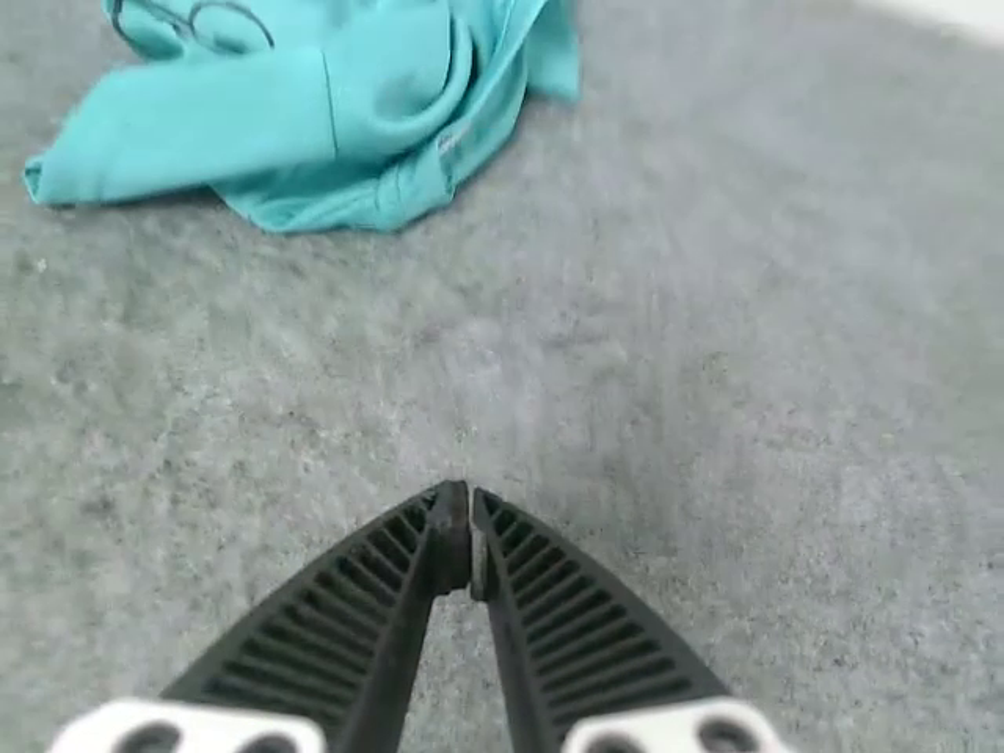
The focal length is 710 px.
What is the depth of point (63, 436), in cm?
21.0
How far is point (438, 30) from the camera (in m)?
0.30
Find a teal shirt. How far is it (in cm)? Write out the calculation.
Pixel: (316, 110)
Edge pixels: (68, 116), (516, 116)
Size in pixels = 516 - 68 = 448 px
Actual size ≈ 16.2 cm
Distance = focal length × actual size / size in pixels = 710 × 16.2 / 448 = 25.7 cm
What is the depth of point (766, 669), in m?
0.24
